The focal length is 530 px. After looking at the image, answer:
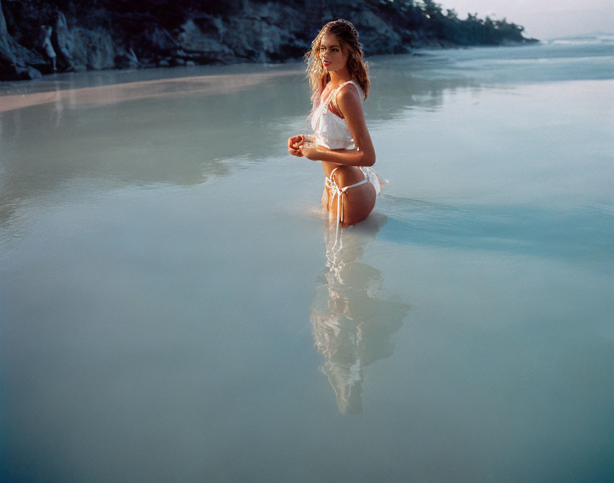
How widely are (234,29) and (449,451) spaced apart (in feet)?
57.3

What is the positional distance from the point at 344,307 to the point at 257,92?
736cm

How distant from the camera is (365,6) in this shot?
66.5 feet

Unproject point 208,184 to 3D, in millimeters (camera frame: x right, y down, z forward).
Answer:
(-738, -424, 3939)

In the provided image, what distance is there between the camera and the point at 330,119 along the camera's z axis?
280cm

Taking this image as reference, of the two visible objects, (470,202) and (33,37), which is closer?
(470,202)

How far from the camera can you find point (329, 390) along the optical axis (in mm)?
1704

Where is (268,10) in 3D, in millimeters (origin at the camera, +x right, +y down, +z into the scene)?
(-1300, -7885, 17953)

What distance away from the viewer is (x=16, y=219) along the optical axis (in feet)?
10.8

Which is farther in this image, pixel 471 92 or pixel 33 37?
pixel 33 37

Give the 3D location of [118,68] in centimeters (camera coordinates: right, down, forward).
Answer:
(-530, -483, 1473)

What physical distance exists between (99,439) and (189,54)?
53.3ft

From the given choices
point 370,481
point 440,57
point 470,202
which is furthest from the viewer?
point 440,57

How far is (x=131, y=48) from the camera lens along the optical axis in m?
15.4

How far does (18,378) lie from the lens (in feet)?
5.93

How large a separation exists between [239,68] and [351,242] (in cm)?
1281

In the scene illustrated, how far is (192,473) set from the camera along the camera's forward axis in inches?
55.9

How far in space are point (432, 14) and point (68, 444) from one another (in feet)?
77.9

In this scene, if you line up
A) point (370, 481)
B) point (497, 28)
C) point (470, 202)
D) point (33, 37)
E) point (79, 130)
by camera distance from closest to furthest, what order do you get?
point (370, 481) → point (470, 202) → point (79, 130) → point (33, 37) → point (497, 28)

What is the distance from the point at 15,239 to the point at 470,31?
77.7ft

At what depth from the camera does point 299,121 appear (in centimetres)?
627

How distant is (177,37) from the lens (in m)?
16.1

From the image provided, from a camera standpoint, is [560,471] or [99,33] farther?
[99,33]
